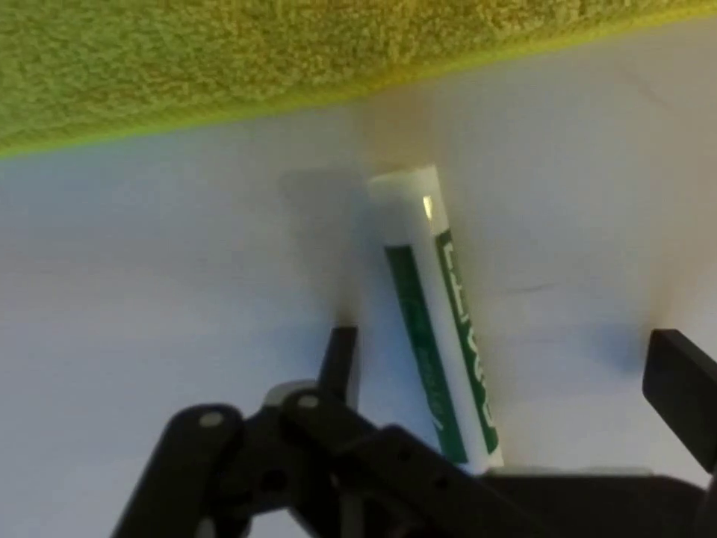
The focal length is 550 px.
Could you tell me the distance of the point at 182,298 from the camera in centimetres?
15.7

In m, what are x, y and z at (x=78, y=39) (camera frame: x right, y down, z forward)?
(-0.066, -0.055, 0.136)

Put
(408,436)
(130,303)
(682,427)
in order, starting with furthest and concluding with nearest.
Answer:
(130,303), (682,427), (408,436)

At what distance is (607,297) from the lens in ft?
0.502

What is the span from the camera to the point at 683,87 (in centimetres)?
13.9

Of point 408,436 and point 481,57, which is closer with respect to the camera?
point 408,436

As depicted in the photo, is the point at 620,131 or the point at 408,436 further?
the point at 620,131

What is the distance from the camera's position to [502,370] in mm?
160

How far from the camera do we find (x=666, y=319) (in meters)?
0.154

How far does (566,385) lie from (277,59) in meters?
0.122

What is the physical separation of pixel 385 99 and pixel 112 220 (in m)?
0.079

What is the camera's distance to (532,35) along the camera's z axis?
5.37 inches

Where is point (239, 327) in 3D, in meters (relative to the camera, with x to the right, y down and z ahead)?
(-0.033, 0.017, 0.158)

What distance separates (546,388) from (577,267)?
3.8 centimetres

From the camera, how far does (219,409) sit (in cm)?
11.2

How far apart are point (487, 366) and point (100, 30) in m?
0.133

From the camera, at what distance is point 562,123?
142 mm

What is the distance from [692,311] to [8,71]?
191mm

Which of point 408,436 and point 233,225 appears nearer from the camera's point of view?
point 408,436

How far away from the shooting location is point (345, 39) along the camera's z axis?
0.137m

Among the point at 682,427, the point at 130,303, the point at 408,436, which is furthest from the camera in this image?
the point at 130,303

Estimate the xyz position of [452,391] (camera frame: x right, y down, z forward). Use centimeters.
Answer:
(2.6, 3.4, 14.9)
